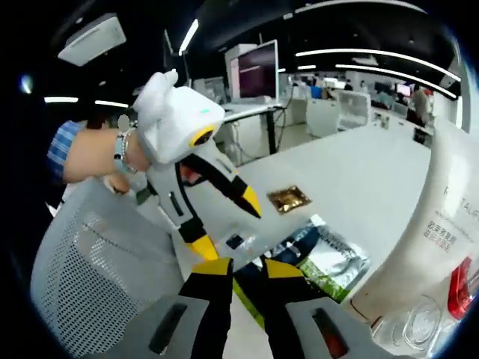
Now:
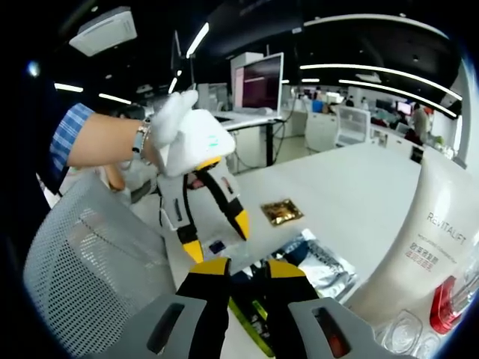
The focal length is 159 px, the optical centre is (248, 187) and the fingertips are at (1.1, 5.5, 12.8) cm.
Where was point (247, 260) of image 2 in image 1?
[257, 250]
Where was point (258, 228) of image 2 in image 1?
[265, 216]
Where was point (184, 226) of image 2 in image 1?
[187, 221]
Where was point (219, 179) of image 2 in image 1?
[214, 161]
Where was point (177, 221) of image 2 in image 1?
[177, 216]
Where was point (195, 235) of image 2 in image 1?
[202, 228]
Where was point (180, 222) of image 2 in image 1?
[182, 217]
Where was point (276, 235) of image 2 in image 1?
[285, 223]
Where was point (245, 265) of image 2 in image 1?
[255, 255]
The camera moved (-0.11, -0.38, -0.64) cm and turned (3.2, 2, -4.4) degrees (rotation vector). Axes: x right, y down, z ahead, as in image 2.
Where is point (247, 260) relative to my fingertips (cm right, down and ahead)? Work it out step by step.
Same point in image 1: (257, 250)
Lens distortion: small
With the camera's turn undone = (257, 250) rotated by (-3.2, -2, 4.4) degrees = (246, 261)
Shift in x = 246 - 247 = -1 px, too small to triangulate
Estimated depth: about 20.4 cm
Right of the camera: about -0.2 cm
Down from the camera: about 10.2 cm
Offset = (right, down, depth) - fingertips = (-0.2, 10.2, 20.4) - (1.1, 5.5, 12.8) = (-1.3, 4.7, 7.6) cm
Between the fingers? no
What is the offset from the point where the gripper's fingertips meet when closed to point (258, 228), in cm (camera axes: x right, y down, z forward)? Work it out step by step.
Same point in image 1: (265, 216)
Lens distortion: small
With the camera's turn undone = (265, 216) rotated by (-3.2, -2, 4.4) degrees = (257, 226)
Shift in y = 226 - 228 = -2 px, too small to triangulate
Estimated depth: about 26.1 cm
Right of the camera: about 1.5 cm
Down from the camera: about 6.9 cm
Offset = (right, down, depth) - fingertips = (1.5, 6.9, 26.1) - (1.1, 5.5, 12.8) = (0.4, 1.4, 13.3) cm
Between the fingers? no
